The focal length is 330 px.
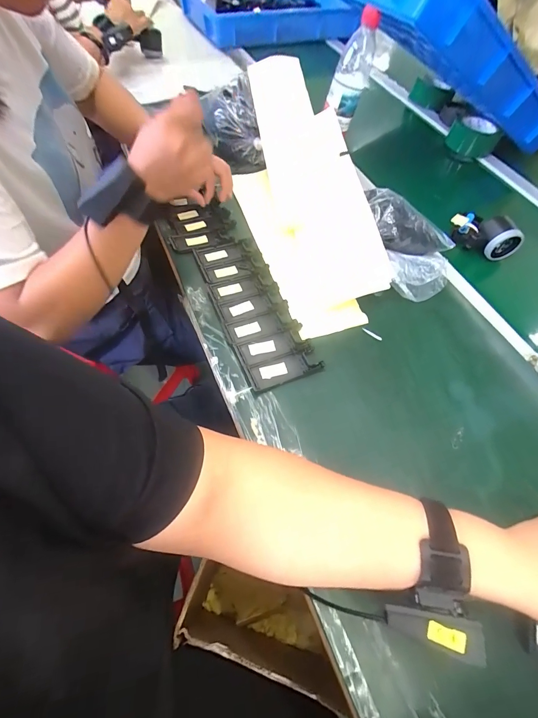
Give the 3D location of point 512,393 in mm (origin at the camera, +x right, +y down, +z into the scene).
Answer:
(326, 46, 441)

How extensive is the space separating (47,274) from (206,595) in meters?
0.859

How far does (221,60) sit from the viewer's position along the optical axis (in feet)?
3.008

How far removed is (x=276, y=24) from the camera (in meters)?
0.913

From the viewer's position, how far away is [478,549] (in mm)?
258

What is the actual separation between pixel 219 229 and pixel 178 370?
0.612 m

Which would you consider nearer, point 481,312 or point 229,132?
point 481,312

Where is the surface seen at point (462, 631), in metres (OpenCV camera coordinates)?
(0.145, 0.203, 0.246)

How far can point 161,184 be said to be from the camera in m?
0.368

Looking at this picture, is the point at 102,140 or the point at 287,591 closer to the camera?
the point at 102,140

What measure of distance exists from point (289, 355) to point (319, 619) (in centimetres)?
28.9

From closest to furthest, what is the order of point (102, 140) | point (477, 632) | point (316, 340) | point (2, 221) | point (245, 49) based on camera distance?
1. point (477, 632)
2. point (2, 221)
3. point (316, 340)
4. point (102, 140)
5. point (245, 49)

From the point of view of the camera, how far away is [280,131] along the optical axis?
710mm

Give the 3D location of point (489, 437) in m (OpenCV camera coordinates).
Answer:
(0.278, 0.099, 0.416)

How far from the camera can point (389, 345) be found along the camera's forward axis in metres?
0.477

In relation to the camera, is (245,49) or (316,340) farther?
(245,49)

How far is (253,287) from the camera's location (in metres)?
0.514

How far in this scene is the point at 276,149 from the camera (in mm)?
723

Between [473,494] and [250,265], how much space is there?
17.12 inches

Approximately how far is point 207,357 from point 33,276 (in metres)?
0.223

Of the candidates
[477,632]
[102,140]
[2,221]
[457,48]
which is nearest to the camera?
[477,632]

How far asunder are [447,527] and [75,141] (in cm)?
69.5

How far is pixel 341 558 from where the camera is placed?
10.76 inches
